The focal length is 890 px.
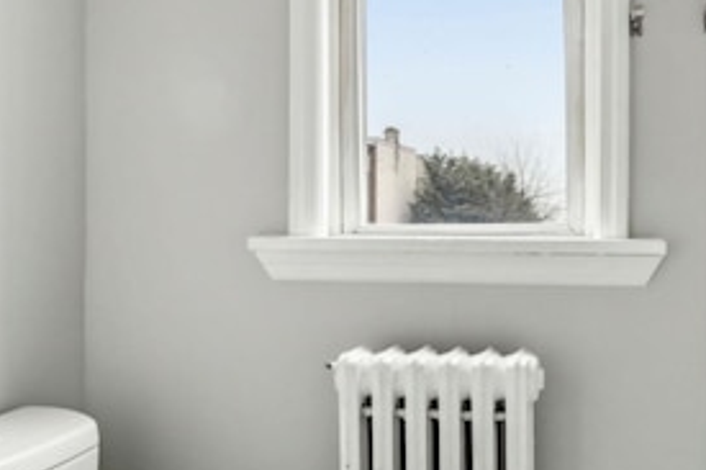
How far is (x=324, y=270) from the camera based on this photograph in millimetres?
1799

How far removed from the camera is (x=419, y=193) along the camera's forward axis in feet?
6.08

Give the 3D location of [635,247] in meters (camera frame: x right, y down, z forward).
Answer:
(0.51, 0.02, 1.54)

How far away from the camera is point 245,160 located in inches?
74.2

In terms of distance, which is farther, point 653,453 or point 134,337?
point 134,337

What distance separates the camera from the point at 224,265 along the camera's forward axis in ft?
6.26

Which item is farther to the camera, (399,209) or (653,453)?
(399,209)

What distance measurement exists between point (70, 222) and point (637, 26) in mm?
1216

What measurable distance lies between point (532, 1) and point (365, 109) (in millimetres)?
414

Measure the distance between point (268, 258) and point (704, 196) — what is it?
0.86 m

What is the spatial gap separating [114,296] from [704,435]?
48.8 inches

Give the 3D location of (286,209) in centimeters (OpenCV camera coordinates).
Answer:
(-13, -5, 186)

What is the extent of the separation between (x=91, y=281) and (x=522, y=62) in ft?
3.34

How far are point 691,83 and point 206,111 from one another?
979 millimetres

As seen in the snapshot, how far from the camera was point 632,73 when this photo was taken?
1.59m

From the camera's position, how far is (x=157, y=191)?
6.42 feet

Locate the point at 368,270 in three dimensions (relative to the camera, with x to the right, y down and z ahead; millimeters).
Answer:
(36, 70, 1768)

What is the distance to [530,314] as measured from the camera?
1.68 meters

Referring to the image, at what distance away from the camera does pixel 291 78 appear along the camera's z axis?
1.83m

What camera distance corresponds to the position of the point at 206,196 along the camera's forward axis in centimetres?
192

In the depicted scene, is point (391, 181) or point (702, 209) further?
point (391, 181)
